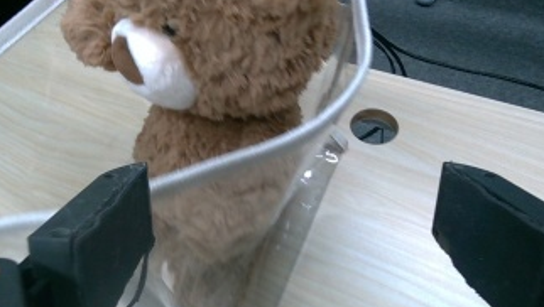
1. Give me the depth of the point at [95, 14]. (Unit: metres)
0.218
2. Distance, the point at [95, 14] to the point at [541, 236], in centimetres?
23.9
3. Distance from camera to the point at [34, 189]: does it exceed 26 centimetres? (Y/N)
Y
